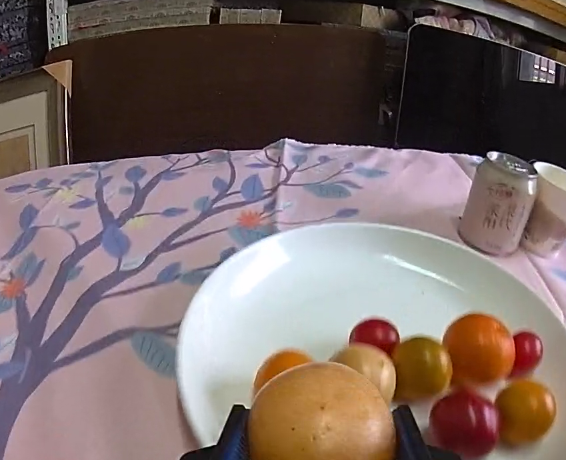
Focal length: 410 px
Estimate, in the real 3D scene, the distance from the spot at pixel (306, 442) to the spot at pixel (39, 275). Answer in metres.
0.311 m.
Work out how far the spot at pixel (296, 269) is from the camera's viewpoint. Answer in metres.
0.299 m.
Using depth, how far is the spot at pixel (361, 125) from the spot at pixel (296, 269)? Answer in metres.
0.889 m.
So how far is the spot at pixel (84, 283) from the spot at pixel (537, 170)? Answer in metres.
0.429 m.
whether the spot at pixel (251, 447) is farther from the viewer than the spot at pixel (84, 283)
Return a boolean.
False
